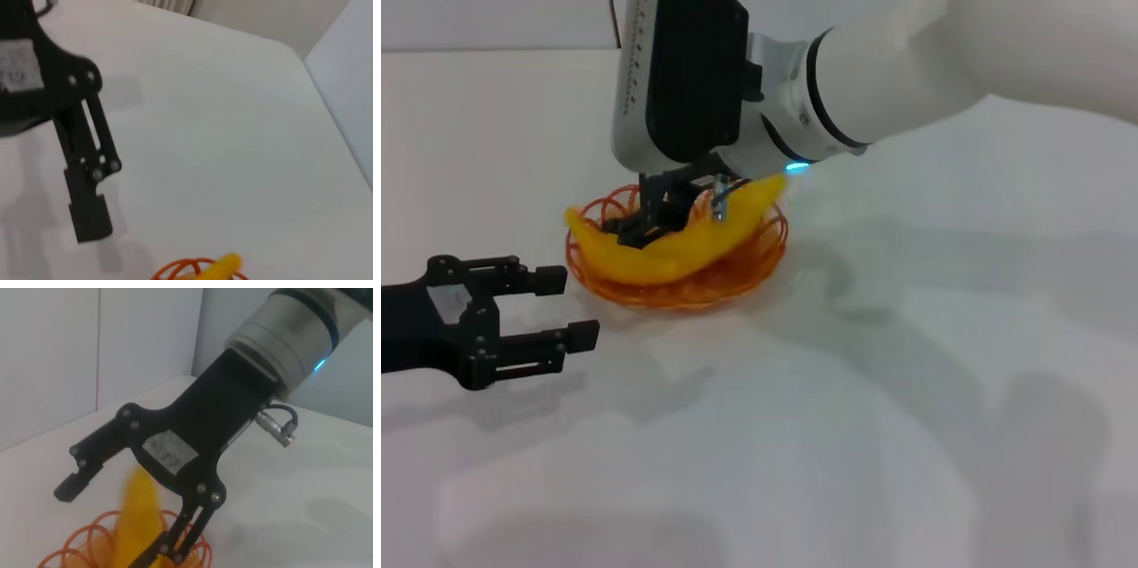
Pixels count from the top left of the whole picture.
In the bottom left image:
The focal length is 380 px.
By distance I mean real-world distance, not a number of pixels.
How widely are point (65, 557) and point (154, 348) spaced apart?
54.9 cm

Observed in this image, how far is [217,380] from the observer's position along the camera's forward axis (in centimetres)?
24.8

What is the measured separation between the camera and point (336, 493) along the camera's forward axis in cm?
54.8

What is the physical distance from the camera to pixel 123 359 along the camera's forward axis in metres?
0.71

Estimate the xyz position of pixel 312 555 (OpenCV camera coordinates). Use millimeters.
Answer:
(138, 139, 425)

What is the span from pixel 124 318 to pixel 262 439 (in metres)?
0.32

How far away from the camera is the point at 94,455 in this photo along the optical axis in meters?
0.26

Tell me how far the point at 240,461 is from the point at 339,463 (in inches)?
6.63

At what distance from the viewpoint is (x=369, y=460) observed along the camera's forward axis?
2.153 feet

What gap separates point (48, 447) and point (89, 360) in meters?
0.16

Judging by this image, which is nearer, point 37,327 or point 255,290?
point 37,327

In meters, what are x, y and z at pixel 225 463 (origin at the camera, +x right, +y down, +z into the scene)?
(0.059, 0.054, 0.584)

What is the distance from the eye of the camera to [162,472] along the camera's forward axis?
24.5cm

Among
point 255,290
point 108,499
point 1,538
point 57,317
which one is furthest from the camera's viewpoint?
point 255,290

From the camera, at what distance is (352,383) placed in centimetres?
84.0

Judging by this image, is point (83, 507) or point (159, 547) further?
point (83, 507)

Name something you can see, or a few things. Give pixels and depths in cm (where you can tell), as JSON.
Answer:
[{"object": "basket", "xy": [79, 553], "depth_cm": 33.2}, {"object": "banana", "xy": [138, 510]}]

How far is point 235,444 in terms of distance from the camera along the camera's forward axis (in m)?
0.65
